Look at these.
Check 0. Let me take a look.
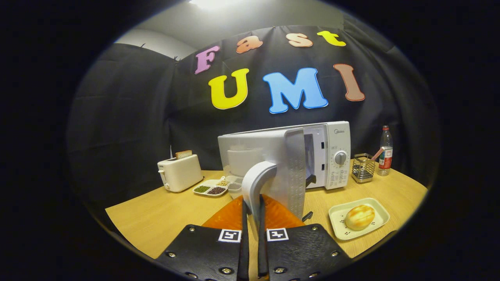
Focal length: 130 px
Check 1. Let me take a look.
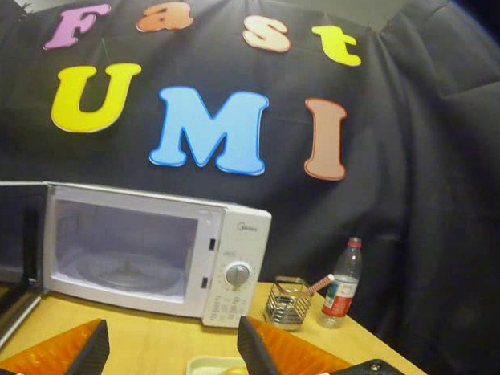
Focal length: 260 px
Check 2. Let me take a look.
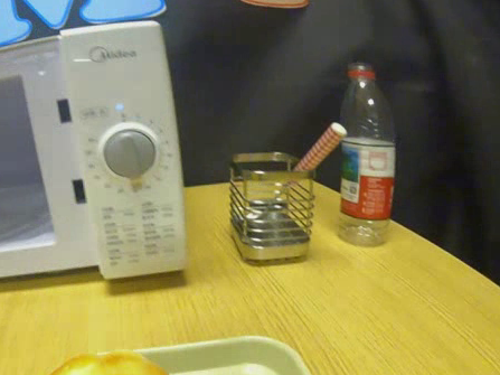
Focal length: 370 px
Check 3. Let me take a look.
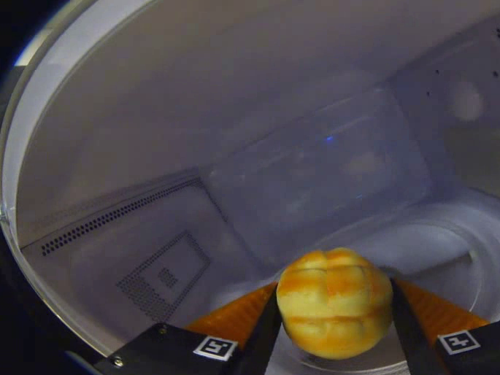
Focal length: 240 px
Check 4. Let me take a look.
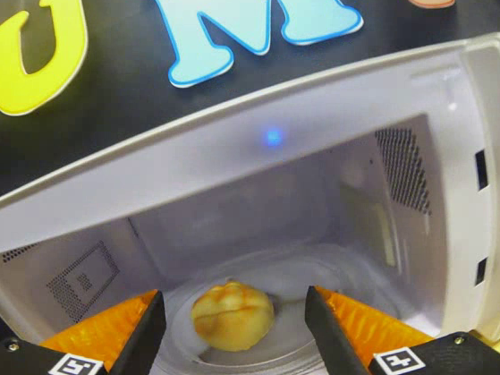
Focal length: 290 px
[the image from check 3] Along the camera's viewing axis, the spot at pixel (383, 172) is 248mm out.
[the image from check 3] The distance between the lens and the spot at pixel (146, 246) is 196mm.
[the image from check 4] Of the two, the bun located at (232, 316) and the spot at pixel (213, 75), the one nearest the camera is the bun located at (232, 316).
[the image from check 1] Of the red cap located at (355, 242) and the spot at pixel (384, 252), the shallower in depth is the red cap located at (355, 242).
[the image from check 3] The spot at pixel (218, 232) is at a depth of 290mm.
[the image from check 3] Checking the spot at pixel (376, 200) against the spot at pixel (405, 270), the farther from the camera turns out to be the spot at pixel (376, 200).
